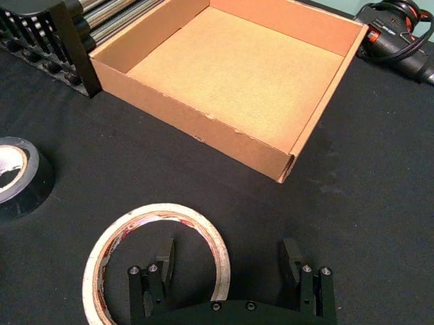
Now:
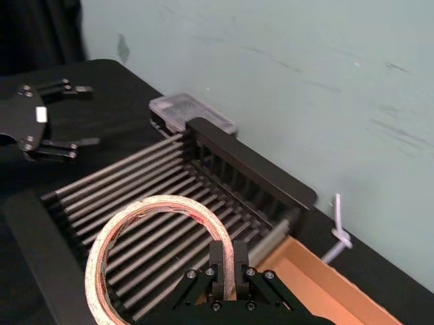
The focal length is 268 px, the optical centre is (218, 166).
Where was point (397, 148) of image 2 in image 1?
out of view
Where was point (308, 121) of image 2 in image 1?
out of view
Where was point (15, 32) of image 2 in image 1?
out of view
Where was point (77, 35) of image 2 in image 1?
out of view
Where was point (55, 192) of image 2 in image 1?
out of view
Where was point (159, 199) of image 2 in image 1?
moved
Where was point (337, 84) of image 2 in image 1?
out of view
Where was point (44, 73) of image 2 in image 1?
out of view
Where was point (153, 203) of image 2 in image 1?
moved
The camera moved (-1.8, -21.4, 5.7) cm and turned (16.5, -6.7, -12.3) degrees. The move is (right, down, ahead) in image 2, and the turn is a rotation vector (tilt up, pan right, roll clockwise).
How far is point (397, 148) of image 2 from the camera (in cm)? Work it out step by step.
Match in image 1: out of view, so can't triangulate
Depth by eye ≈ 28.9 cm
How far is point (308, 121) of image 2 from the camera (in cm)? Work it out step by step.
Match in image 1: out of view, so can't triangulate
Depth by eye ≈ 36.3 cm
